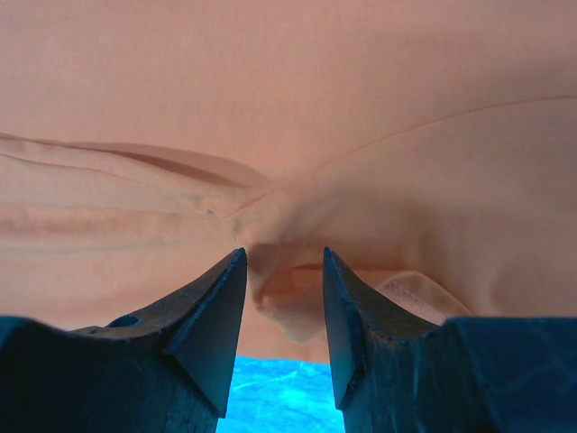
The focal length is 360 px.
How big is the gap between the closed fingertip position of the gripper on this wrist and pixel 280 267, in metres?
0.029

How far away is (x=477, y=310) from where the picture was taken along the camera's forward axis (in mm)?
169

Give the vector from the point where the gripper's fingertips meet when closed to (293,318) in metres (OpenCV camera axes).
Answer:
(0.004, 0.034, 0.028)

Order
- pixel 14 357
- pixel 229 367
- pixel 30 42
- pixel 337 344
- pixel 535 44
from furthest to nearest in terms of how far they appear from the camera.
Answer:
pixel 30 42
pixel 535 44
pixel 229 367
pixel 337 344
pixel 14 357

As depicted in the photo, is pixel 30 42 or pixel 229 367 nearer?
pixel 229 367

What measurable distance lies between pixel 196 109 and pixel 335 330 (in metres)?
0.123

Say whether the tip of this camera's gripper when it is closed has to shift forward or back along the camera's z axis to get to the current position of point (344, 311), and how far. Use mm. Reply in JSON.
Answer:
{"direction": "back", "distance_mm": 64}

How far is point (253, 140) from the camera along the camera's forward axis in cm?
16.8

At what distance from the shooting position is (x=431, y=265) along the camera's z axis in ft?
0.557

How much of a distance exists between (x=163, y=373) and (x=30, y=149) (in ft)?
0.627

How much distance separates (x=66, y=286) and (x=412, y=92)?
22.8 cm

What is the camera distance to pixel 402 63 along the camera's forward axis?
14.8 centimetres

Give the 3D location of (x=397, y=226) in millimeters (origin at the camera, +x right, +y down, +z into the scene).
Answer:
(48, 6, 168)

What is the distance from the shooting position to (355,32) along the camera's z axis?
147 millimetres

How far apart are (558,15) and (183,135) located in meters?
0.165

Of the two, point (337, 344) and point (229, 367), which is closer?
point (337, 344)

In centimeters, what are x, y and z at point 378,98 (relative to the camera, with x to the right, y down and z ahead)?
(3.6, -5.0, 15.4)

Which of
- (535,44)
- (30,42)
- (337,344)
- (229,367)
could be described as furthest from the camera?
(30,42)

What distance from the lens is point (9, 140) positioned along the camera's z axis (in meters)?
0.194

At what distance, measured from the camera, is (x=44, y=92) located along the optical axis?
0.596 ft

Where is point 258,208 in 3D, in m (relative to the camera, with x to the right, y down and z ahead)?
(-0.018, -0.003, 0.170)

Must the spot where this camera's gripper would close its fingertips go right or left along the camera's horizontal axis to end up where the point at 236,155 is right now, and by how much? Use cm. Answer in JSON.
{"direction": "left", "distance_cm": 2.3}

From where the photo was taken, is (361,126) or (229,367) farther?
(361,126)

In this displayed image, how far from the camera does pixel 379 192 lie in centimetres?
16.5

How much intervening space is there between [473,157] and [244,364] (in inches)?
6.74

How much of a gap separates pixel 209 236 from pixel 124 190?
0.051 m

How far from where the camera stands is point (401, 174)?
0.160 m
